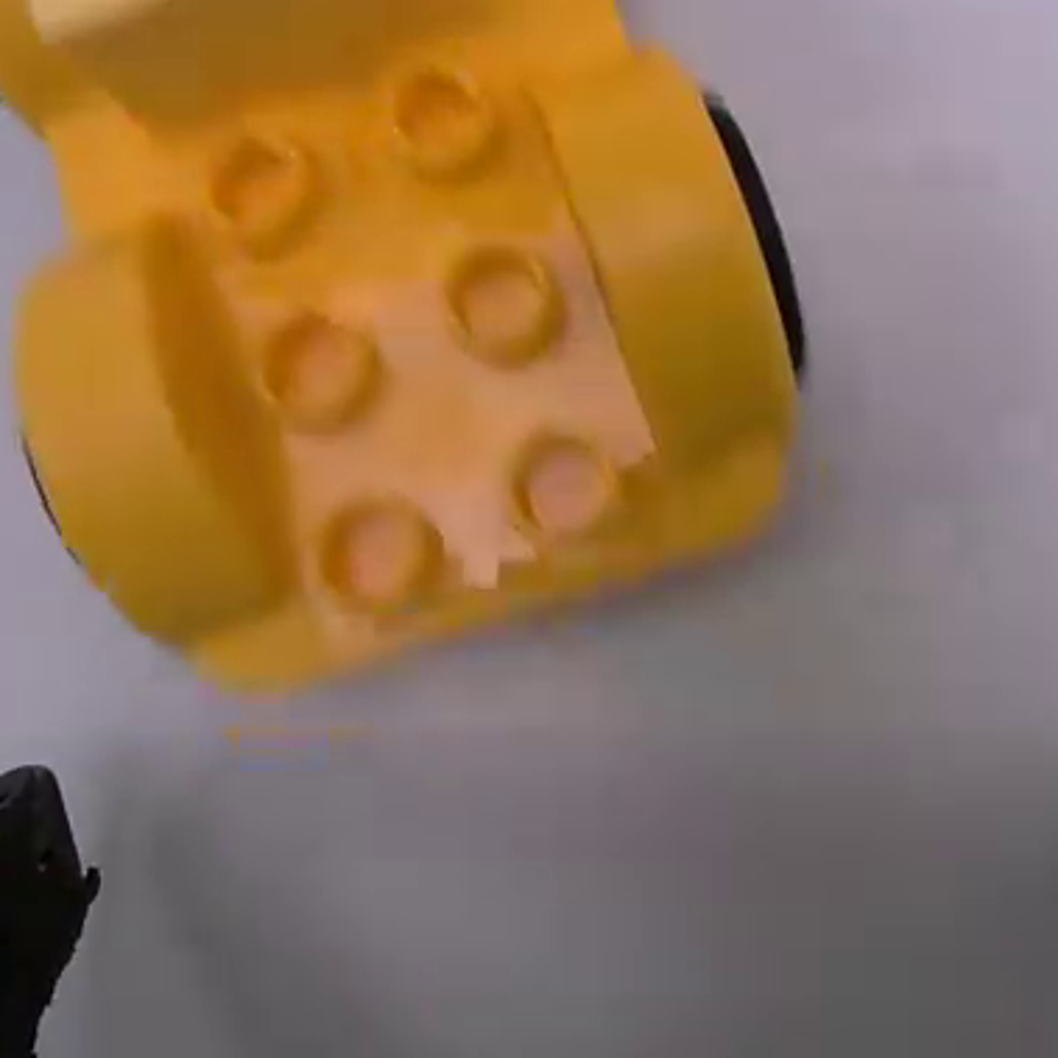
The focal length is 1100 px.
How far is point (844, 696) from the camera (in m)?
0.104
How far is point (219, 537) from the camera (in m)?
0.084
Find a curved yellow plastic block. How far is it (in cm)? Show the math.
Location: (403, 355)
Endpoints: (73, 229), (677, 68)
Span in the image = √((677 − 73)² + (229 − 68)²) = 625 px
Physical span ≈ 5.4 cm
Distance from the camera = focal length × physical span ÷ span in the image = 1100 × 5.4 ÷ 625 = 9.5 cm
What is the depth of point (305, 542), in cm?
8.7
